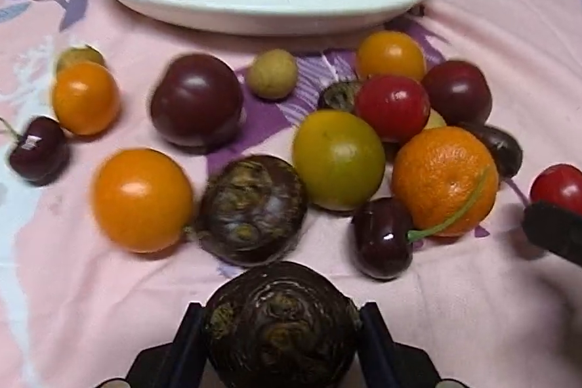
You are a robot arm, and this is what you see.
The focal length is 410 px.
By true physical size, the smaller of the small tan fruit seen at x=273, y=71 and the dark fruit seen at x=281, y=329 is the small tan fruit.
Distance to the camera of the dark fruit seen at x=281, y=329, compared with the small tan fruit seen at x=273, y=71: closer.
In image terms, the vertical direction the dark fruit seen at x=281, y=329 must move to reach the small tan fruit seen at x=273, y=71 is up.
